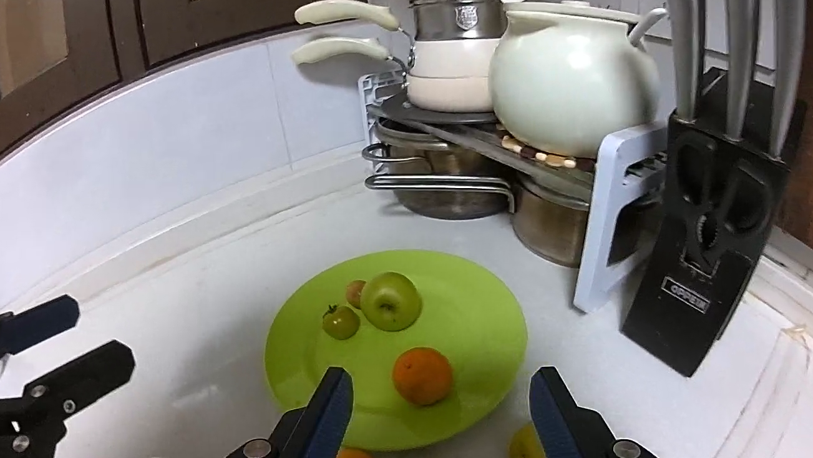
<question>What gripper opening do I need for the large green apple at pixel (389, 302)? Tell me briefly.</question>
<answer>Maybe 4.8 centimetres.</answer>
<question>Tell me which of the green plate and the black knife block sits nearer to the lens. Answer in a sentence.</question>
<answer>It looks like the black knife block is nearer.</answer>
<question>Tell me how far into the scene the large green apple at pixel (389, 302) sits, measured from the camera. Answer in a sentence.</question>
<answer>I'd estimate 31.1 centimetres.</answer>
